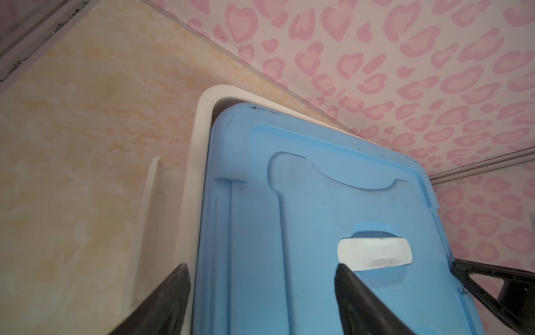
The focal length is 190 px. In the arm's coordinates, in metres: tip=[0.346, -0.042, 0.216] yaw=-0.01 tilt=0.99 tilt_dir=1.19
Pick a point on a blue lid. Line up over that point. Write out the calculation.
Blue lid: pixel (301, 186)
Where the gripper would land: (232, 272)
Offset right in the picture ≈ 0.063 m
Offset up in the picture ≈ 0.064 m
Picture right, in the arm's axes = (cos(yaw), sin(yaw)) = (cos(-0.01), sin(-0.01)) = (1.000, -0.010)
Picture up, in the arm's axes = (-sin(yaw), cos(yaw)) = (0.010, 1.000)
Move = offset right * picture right + offset up * picture up = 0.063 * (1.000, -0.010) + 0.064 * (0.010, 1.000) = (0.064, 0.063) m
Goal = tip + move = (0.346, -0.042) + (0.064, 0.063) = (0.410, 0.021) m
Length of the move = sqrt(0.064^2 + 0.063^2) = 0.090 m
Already lined up (within 0.02 m)? 0.090 >= 0.02, so no
